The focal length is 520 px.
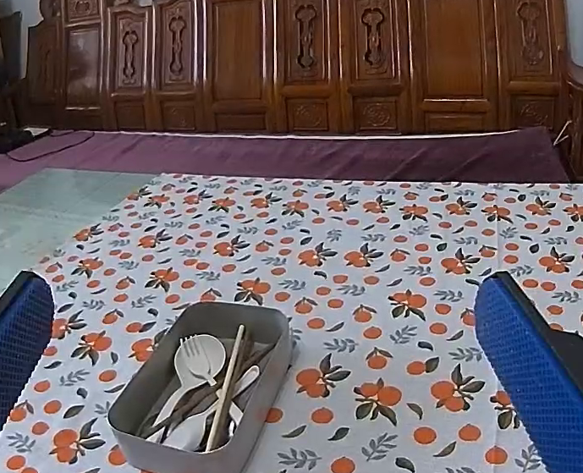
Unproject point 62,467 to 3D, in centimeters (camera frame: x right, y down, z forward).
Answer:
(-21.6, 23.8, 44.3)

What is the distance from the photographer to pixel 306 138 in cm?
159.4

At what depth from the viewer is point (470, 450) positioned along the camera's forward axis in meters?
0.432

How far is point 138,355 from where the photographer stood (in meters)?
0.599

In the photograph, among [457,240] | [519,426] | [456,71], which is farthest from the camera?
[456,71]

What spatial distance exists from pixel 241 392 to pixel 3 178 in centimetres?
135.4

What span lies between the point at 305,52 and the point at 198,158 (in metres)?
0.486

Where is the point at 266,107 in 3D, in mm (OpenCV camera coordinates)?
(-83, -427, 1687)

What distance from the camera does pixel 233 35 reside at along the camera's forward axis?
166.5 cm

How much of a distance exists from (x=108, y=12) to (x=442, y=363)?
1.851 metres

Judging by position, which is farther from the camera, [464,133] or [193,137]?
[193,137]

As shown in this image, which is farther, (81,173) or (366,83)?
(366,83)

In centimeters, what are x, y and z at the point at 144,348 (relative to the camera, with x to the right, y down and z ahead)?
(-17.5, 14.1, 61.0)

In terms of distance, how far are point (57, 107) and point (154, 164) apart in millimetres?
838

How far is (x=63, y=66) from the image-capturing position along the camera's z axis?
1975 millimetres

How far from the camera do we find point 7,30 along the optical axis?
2027mm

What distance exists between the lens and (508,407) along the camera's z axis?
0.467 m

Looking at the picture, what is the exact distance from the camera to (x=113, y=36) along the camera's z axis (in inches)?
72.59

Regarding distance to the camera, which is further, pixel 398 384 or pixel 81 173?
pixel 81 173

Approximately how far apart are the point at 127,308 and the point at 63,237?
0.296 meters

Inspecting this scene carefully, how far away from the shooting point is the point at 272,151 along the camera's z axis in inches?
59.98

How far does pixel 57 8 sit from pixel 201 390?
1.990m

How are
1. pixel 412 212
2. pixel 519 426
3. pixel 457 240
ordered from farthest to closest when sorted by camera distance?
pixel 412 212 > pixel 457 240 > pixel 519 426
